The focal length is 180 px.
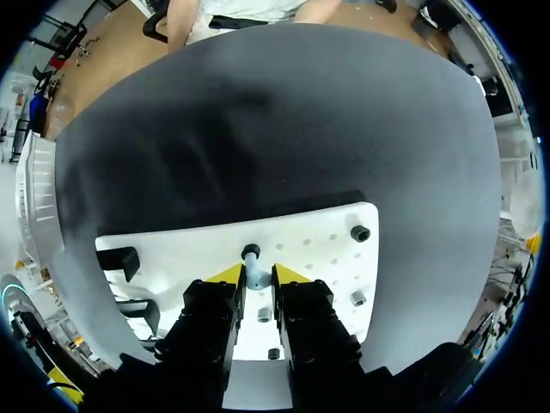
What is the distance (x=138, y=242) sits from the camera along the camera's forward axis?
0.138 metres

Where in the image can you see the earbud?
(255, 277)

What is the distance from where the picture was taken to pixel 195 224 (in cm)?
14.1

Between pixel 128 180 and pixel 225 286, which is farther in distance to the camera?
pixel 128 180

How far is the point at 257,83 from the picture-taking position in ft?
0.417

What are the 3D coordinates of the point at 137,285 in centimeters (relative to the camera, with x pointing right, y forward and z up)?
(-13.6, 14.4, -9.0)

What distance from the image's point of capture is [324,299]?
7.4 centimetres

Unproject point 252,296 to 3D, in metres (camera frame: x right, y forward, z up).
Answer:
(-0.010, 0.134, -0.078)

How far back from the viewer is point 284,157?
131 millimetres

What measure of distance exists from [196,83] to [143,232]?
0.148m

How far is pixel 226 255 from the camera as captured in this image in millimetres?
132

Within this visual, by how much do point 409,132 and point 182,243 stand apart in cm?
22.3

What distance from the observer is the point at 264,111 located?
0.129 metres

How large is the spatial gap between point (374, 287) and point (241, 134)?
0.172 metres

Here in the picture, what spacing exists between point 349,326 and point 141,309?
21.0cm

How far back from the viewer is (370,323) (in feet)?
0.452

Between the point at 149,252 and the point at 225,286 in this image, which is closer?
the point at 225,286

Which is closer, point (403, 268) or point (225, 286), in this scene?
point (225, 286)
